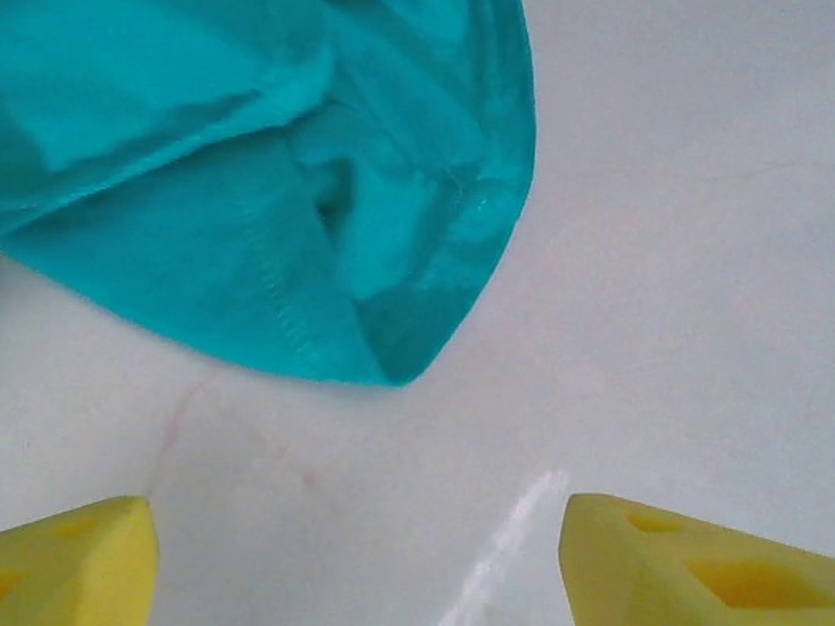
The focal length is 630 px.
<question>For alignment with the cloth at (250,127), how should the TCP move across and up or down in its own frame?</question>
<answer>left 3 centimeters, up 4 centimeters</answer>
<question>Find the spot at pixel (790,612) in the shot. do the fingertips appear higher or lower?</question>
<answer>higher</answer>
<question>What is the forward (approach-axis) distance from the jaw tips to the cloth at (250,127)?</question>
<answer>9 centimeters</answer>
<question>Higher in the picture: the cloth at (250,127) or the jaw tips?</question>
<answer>the cloth at (250,127)</answer>
